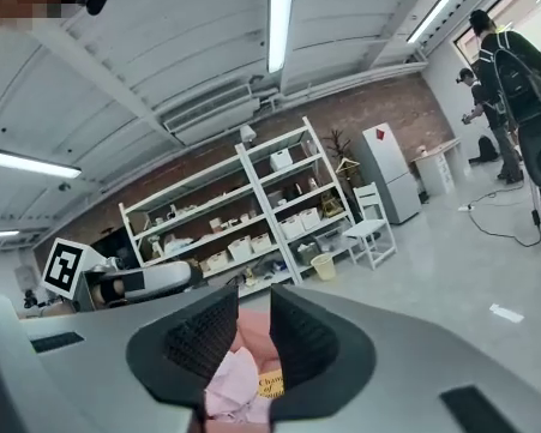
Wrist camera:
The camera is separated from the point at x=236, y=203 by 3.1 metres.
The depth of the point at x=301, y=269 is 2.5 metres.
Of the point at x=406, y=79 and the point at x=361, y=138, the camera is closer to the point at x=361, y=138.
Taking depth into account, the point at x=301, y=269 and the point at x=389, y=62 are 4.9 metres apart.
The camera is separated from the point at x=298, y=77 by 2.7 metres.
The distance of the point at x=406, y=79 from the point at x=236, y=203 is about 5.1 metres.
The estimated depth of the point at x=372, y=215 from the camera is 3.0 metres.
